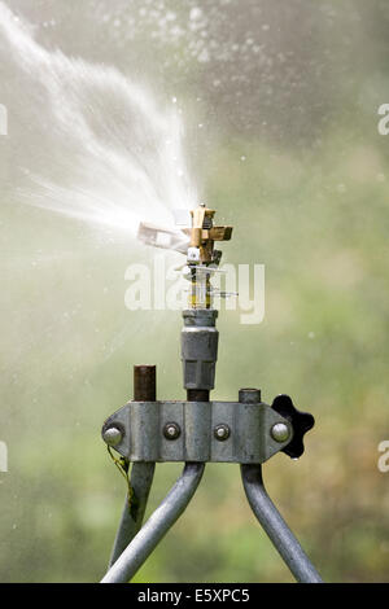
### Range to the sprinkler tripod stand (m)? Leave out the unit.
1.48

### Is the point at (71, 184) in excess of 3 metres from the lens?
No

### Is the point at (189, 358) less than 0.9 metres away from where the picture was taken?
No

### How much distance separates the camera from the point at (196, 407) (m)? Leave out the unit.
1.48

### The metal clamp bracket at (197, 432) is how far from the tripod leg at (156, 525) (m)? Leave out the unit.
0.11

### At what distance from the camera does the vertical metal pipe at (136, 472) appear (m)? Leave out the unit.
1.50

